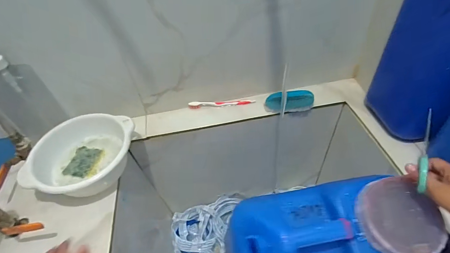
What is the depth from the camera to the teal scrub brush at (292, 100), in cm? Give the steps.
Opposite edges: (264, 103), (314, 99)
Actual span across the view ≈ 12.9 cm
Apparent span = √((314 - 264)² + (103 - 99)²) = 50 px
Focal length ≈ 270 px
Distance from the camera = focal length · actual span / apparent span = 270 · 12.9 / 50 = 69.7 cm
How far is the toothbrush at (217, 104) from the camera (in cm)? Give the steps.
Opposite edges: (187, 105), (254, 102)
Actual span across the view ≈ 18.1 cm
Apparent span = √((254 - 187)² + (105 - 102)²) = 67 px
Distance from the camera = focal length · actual span / apparent span = 270 · 18.1 / 67 = 72.9 cm
